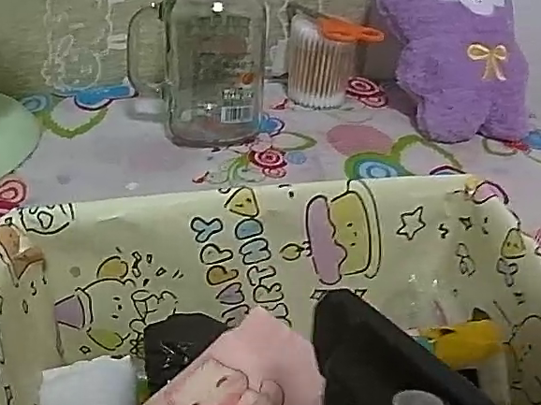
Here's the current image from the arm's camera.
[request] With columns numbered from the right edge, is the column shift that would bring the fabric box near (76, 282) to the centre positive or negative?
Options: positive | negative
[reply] negative
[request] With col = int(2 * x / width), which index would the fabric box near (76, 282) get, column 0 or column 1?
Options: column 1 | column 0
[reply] column 0
